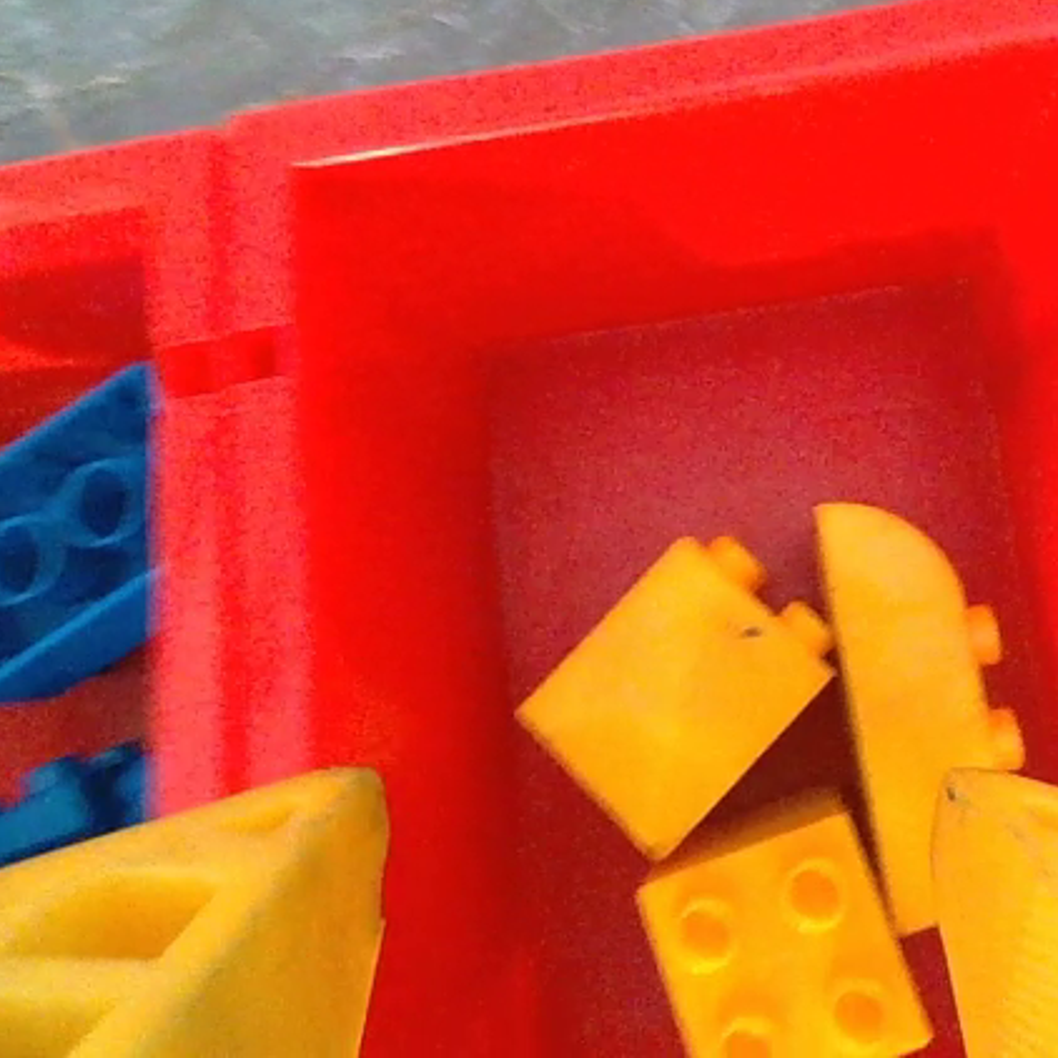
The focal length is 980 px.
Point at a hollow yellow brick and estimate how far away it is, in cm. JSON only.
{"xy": [778, 956], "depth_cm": 13.4}
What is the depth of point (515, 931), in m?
0.17
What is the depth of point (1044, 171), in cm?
13.8
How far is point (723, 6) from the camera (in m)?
0.21
